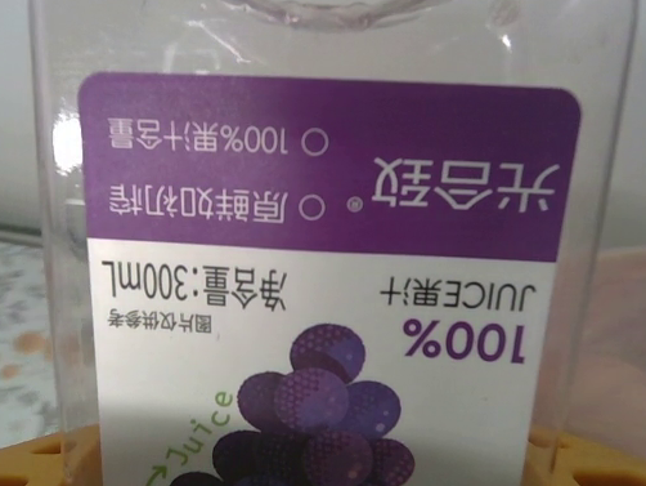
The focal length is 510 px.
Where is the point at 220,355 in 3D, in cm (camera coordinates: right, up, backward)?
(-1.2, -1.3, -5.9)

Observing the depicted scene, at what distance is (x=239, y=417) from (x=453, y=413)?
0.026 m

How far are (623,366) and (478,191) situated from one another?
13.81 inches

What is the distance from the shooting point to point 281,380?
0.060 m

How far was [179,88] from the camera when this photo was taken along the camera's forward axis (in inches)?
2.12

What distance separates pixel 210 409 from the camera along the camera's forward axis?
0.060 metres

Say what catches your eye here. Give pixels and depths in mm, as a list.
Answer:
- juice bottle [331,339]: 59 mm

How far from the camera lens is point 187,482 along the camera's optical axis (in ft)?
0.203

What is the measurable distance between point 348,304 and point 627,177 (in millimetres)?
527

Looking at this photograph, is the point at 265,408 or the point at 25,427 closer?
the point at 265,408

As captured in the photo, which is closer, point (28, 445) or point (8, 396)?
point (28, 445)

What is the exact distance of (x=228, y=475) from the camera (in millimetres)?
62

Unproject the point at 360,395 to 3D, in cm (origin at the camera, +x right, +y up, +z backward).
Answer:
(0.4, -1.8, -6.0)

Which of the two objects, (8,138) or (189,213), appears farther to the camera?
(8,138)

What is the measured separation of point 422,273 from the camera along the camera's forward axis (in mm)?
57

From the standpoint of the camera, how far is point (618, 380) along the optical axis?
354 millimetres

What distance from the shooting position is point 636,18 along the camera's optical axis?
395mm
